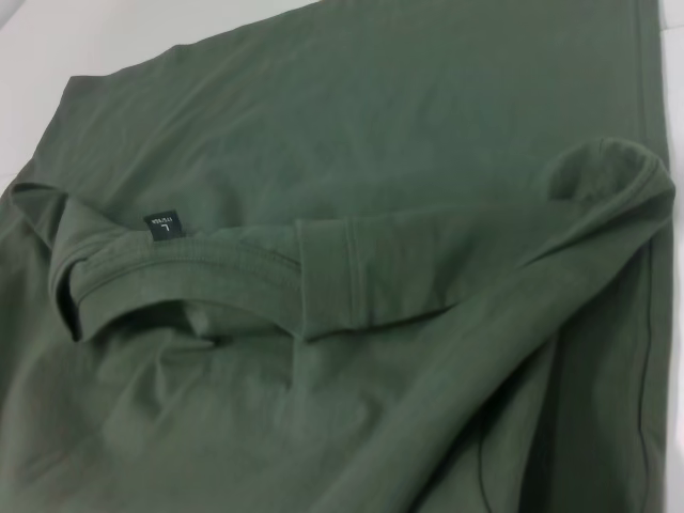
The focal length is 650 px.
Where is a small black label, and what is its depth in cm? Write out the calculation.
Pixel: (166, 221)
Endpoints: (150, 229), (180, 222)
Span in pixels = sqrt((180 - 150)**2 + (229 - 222)**2) = 31 px
Actual span ~ 2.0 cm
Distance = focal length * actual span / span in pixels = 650 * 2.0 / 31 = 41.9 cm
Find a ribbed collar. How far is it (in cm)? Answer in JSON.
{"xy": [161, 268], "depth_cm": 38.9}
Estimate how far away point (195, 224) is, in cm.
40.6
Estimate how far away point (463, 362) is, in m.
0.256
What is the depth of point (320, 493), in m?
0.244
